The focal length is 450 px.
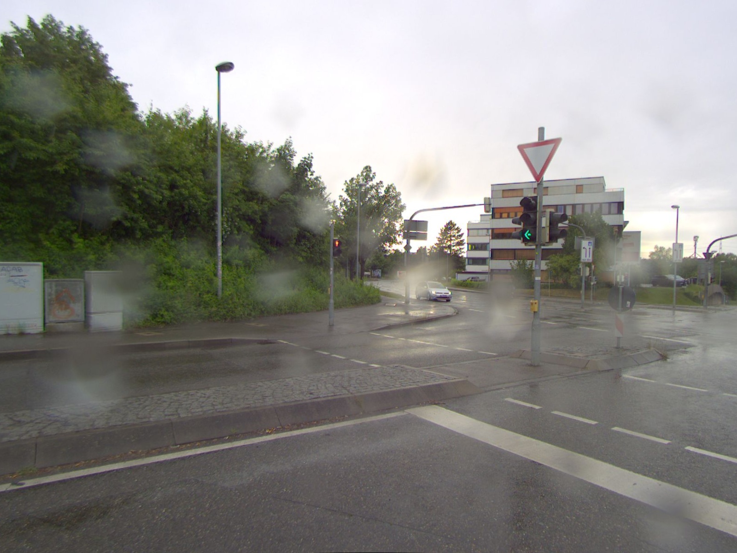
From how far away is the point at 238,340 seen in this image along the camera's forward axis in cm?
1091

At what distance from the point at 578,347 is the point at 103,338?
33.3 feet

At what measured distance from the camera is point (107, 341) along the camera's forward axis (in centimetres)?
924

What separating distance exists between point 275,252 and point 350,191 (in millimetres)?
28239

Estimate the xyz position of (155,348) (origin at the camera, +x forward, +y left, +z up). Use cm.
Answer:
(932, 436, -142)

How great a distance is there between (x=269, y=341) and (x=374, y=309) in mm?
8630

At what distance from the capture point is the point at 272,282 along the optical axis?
18.9 metres

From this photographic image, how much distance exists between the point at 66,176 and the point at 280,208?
9.52m

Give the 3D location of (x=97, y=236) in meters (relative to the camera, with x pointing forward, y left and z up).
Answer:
(14.28, 8.48, 1.19)

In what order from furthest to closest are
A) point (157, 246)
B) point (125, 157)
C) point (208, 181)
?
point (208, 181) → point (157, 246) → point (125, 157)

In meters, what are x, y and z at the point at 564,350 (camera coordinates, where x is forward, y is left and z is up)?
(8.83, -3.83, -1.40)

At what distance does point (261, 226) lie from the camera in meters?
23.2

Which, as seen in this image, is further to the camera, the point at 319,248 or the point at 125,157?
the point at 319,248

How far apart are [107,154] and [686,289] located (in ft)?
212

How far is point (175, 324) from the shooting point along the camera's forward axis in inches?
505

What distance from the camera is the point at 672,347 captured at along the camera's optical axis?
11146mm

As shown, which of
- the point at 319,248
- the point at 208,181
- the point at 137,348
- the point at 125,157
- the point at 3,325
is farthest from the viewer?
the point at 319,248

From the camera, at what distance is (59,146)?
1293 centimetres

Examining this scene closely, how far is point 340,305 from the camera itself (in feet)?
69.9

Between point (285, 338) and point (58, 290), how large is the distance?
533cm

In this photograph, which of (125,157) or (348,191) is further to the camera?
(348,191)

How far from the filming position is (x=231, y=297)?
1552 centimetres

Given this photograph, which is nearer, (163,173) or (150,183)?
(150,183)
